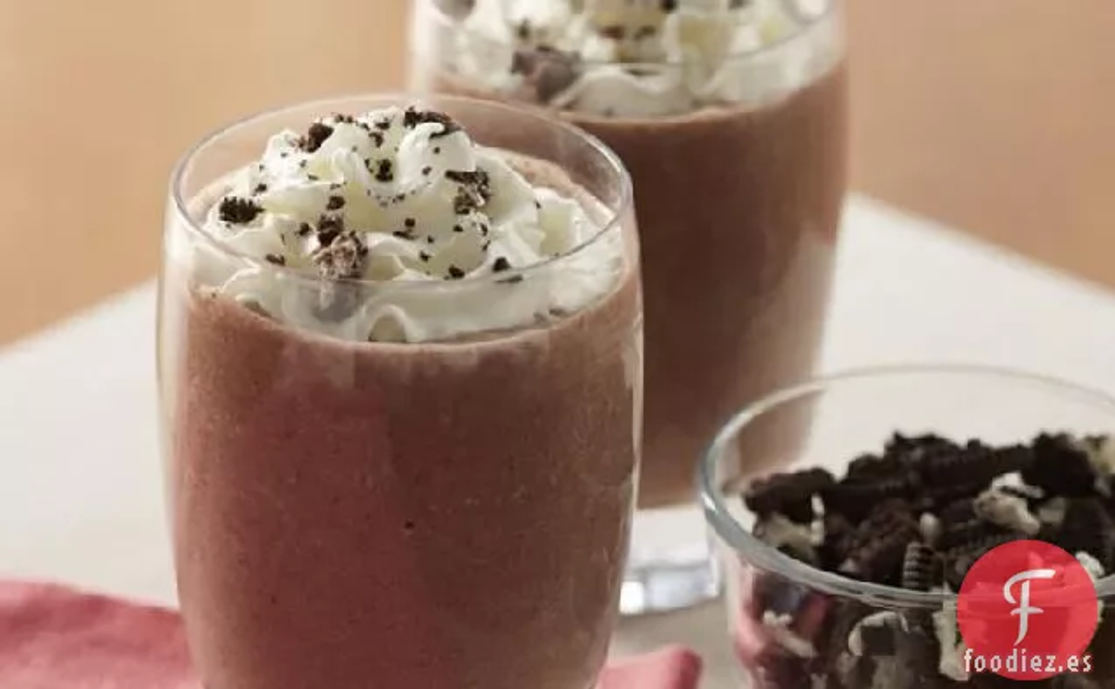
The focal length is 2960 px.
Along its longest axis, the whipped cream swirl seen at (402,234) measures 6.1 cm.
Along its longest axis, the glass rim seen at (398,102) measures 7.1 cm.
